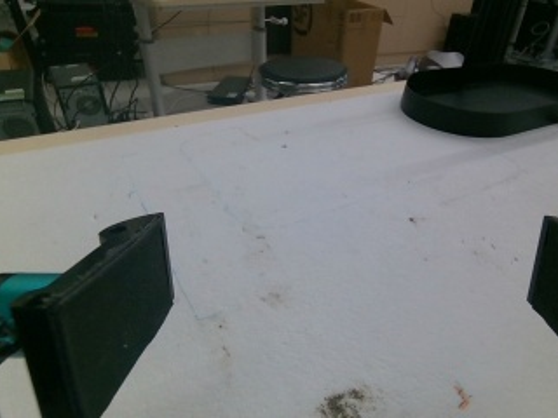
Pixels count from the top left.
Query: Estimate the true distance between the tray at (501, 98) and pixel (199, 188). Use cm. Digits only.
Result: 46.7
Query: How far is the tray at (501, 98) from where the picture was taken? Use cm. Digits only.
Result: 52.9
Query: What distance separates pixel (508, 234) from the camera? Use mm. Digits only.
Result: 274
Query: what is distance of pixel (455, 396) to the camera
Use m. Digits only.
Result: 0.169
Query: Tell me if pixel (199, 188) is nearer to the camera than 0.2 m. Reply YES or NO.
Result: NO
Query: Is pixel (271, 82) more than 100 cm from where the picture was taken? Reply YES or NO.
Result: YES
